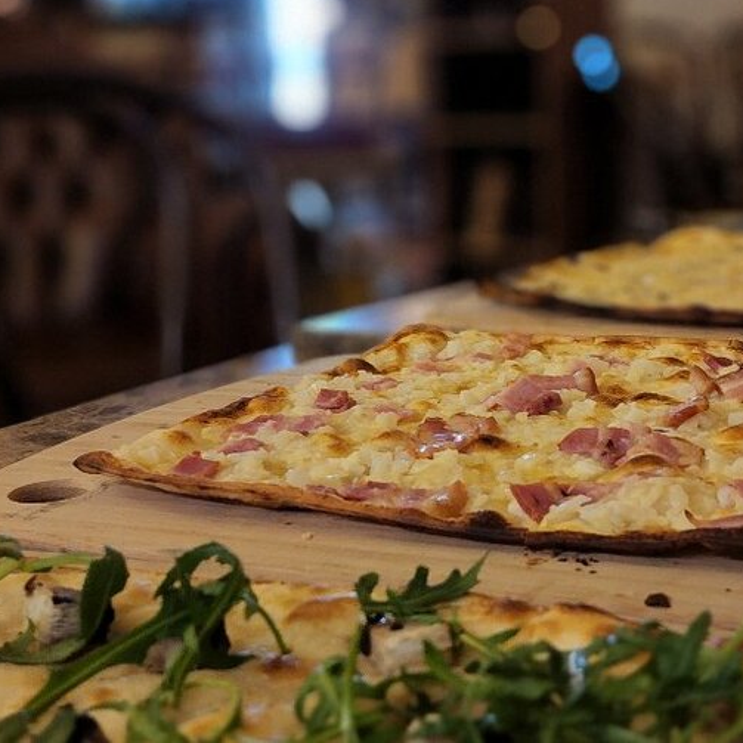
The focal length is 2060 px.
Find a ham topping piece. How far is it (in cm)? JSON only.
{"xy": [554, 495], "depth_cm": 66.5}
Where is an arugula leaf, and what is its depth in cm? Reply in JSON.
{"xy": [90, 618], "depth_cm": 59.4}
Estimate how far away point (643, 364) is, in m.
0.779
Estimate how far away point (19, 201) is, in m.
1.459
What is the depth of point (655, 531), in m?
0.640
